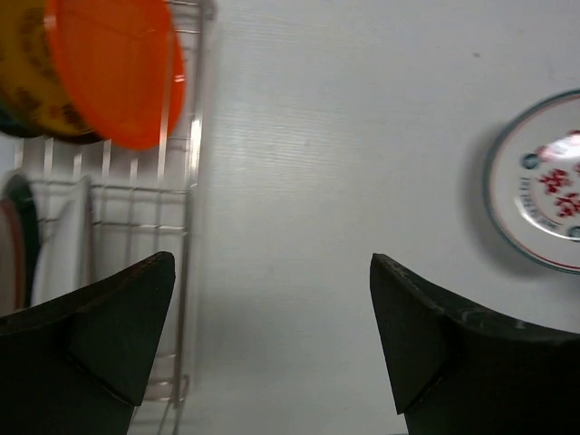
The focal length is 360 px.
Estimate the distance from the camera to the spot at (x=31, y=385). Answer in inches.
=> about 2.6 inches
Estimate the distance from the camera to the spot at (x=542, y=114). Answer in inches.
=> about 16.8 inches
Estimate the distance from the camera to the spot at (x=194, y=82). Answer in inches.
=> about 15.1 inches
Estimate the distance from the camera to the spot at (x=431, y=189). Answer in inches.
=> about 17.2 inches
